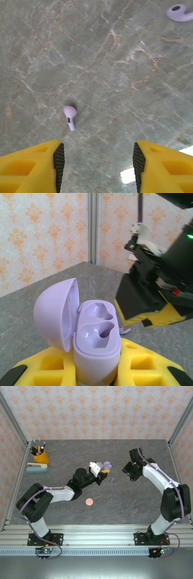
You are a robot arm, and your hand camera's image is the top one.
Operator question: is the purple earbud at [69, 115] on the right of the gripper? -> no
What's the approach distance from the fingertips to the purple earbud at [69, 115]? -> 10.3 cm
